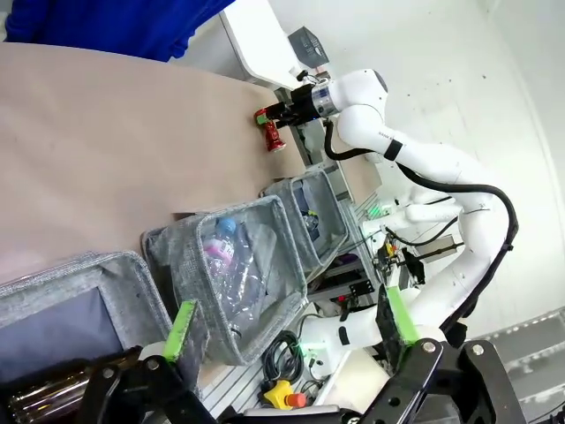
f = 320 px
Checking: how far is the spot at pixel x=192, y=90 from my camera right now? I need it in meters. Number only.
0.668

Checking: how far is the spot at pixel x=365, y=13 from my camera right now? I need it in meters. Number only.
2.548

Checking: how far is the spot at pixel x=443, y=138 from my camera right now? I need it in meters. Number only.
2.952

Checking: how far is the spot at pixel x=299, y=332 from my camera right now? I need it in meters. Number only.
0.931

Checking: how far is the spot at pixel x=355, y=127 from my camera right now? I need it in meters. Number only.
0.686

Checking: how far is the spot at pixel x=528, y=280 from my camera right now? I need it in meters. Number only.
2.841

